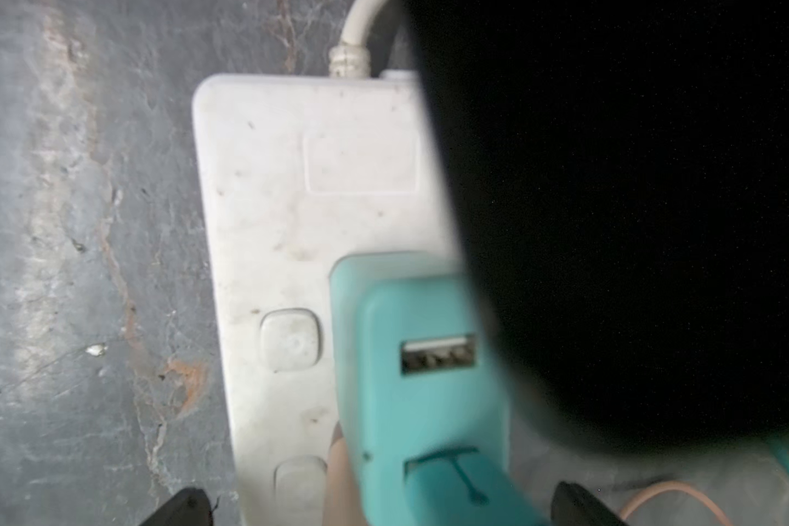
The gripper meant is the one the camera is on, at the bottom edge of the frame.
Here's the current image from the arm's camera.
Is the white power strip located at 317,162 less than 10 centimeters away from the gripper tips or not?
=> yes
